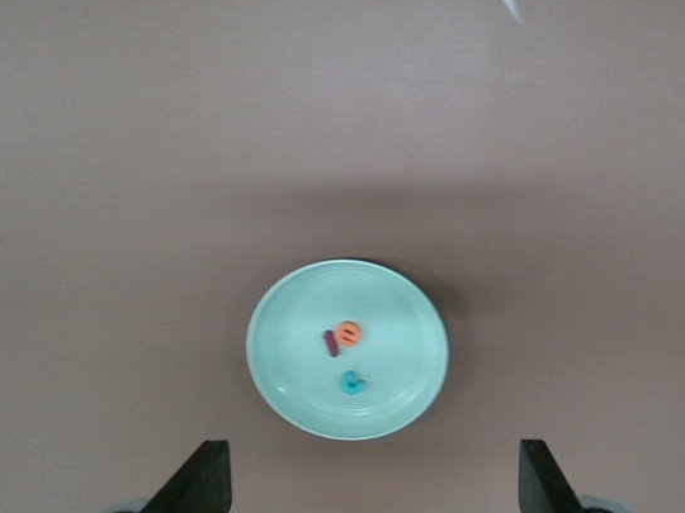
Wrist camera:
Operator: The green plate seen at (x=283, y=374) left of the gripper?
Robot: yes
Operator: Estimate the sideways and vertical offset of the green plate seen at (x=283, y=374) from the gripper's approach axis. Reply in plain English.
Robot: The in-plane displacement from the gripper axis to the green plate seen at (x=283, y=374) amounts to 11.9 cm left and 8.1 cm down.
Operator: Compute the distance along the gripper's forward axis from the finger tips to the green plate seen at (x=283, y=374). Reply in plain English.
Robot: The approach-axis offset between the TCP and the green plate seen at (x=283, y=374) is 33.8 cm.
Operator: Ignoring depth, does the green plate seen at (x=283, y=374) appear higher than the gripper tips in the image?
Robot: Yes.
